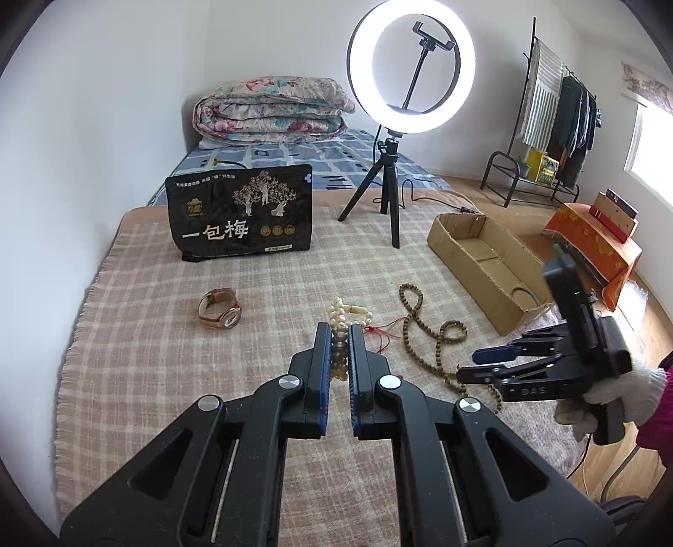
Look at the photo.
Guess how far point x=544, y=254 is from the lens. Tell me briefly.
Point x=544, y=254 lies at roughly 122.3 cm from the camera.
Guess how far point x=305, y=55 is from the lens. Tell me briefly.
Point x=305, y=55 lies at roughly 116.0 cm from the camera.
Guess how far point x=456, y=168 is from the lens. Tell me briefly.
Point x=456, y=168 lies at roughly 198.6 cm from the camera.
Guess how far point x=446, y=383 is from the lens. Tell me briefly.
Point x=446, y=383 lies at roughly 27.4 cm from the camera.
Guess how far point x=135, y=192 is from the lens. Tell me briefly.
Point x=135, y=192 lies at roughly 51.6 cm from the camera.
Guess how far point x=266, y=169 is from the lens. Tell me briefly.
Point x=266, y=169 lies at roughly 35.4 cm from the camera.
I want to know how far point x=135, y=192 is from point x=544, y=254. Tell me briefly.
distance from point x=135, y=192 to point x=544, y=254 is roughly 195.5 cm
